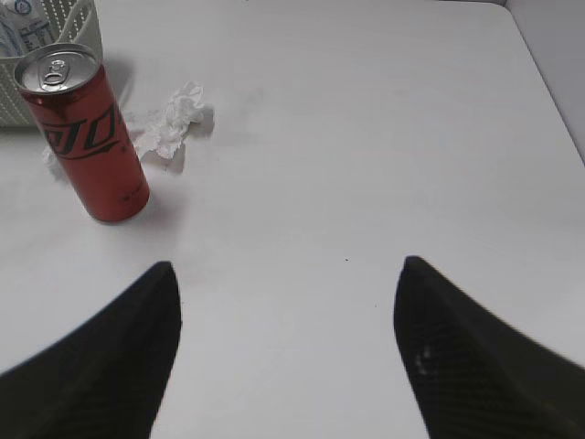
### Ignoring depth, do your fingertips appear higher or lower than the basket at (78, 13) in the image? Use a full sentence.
The fingertips are lower in the image.

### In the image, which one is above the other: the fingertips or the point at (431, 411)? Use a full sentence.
The fingertips appear above the point at (431, 411) in the image.

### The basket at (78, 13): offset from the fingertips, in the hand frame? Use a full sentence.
It needs 8.0 in to the left, 2.3 in up and 15.5 in forward.

